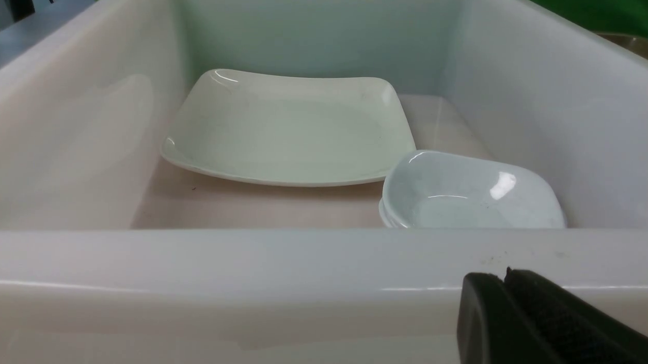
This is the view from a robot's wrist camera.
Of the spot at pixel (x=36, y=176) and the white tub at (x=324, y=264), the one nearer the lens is the white tub at (x=324, y=264).
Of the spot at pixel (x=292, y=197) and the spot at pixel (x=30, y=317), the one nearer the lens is the spot at pixel (x=30, y=317).
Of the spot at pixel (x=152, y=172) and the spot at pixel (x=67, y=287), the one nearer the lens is the spot at pixel (x=67, y=287).
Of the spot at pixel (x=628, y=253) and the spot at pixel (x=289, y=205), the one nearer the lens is the spot at pixel (x=628, y=253).
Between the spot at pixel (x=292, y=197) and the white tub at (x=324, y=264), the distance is 10.8 in.
